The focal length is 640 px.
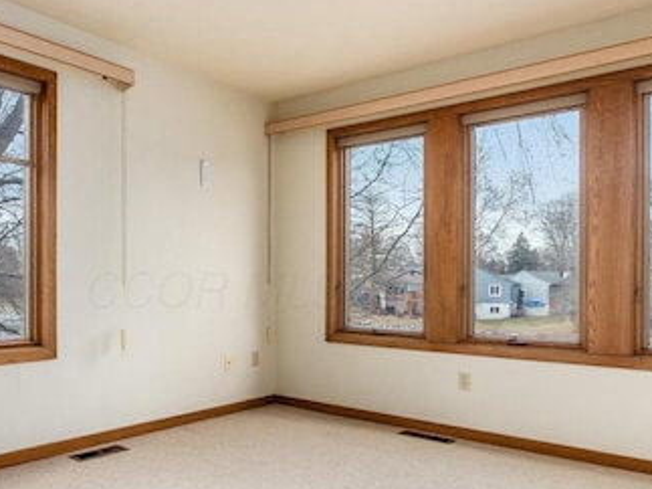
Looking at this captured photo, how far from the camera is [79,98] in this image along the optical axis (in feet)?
12.1

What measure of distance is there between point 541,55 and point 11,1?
3050mm

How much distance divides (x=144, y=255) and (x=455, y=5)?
2.31m

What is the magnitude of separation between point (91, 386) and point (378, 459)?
174cm

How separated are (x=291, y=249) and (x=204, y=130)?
3.90 feet

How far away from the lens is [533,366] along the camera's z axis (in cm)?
411

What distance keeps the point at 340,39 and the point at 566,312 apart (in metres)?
2.13

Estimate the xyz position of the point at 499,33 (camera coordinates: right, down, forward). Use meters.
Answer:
(0.98, -1.23, 4.11)

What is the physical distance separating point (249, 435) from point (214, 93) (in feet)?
8.06

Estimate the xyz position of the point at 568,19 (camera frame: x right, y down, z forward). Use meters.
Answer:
(1.30, -1.23, 3.95)

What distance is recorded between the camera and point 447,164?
4.55m

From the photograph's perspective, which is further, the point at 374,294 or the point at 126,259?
the point at 374,294

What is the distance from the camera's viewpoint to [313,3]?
3521mm

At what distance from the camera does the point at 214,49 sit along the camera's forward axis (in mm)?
4115

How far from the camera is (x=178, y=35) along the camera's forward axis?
3.86m

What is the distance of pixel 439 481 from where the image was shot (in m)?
3.33

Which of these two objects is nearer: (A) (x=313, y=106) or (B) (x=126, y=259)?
(B) (x=126, y=259)

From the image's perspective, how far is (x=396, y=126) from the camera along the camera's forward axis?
4.76 meters

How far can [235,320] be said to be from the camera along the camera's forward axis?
4826 mm

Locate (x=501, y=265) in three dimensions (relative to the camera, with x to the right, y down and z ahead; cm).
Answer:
(110, 15, 440)

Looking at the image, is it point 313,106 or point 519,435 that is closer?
point 519,435
